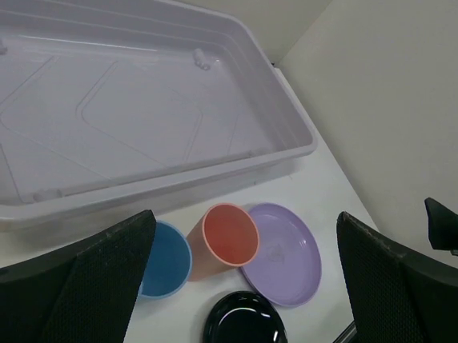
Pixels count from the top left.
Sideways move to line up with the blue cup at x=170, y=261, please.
99 mm left
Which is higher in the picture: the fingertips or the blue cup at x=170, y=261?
The fingertips
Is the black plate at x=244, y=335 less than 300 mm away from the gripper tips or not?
No
